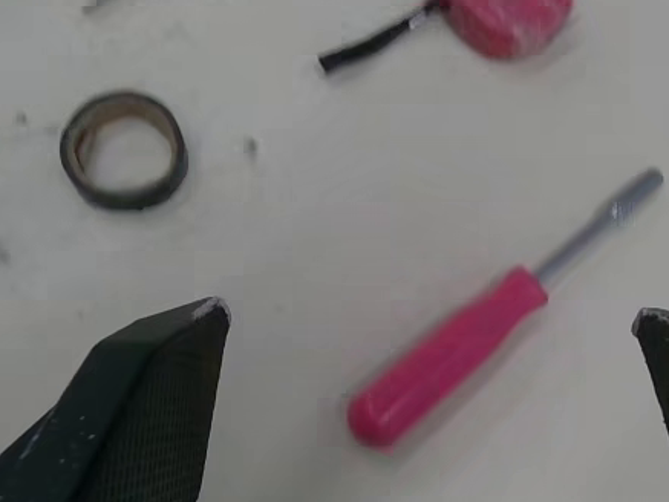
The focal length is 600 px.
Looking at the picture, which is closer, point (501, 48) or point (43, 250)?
point (43, 250)

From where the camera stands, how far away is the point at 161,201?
21.6cm

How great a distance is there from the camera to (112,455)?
0.063 meters

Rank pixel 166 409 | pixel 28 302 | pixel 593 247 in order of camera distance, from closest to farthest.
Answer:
pixel 166 409 < pixel 28 302 < pixel 593 247

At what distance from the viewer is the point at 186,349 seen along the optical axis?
0.084 metres

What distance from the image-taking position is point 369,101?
0.786 ft

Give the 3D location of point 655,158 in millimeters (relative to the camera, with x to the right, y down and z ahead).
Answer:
(138, -40, 247)

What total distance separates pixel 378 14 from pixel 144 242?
0.134m

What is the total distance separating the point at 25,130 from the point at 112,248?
53mm

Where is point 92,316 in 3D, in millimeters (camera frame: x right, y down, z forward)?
(-78, 21, 201)

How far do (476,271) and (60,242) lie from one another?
145 millimetres

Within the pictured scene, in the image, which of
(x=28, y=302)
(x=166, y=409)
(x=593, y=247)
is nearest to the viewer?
(x=166, y=409)

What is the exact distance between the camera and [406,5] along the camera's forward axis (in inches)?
10.10

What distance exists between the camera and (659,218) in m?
0.238

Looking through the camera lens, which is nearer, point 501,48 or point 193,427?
point 193,427

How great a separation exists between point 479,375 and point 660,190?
0.117 metres

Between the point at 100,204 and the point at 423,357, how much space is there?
0.396ft

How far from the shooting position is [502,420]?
0.202m

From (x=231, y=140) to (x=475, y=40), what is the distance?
0.112m

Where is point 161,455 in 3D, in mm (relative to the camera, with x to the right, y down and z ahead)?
(-21, 25, 74)

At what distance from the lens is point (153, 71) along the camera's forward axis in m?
0.232

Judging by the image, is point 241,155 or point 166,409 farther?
point 241,155

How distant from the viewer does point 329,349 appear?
8.05 inches
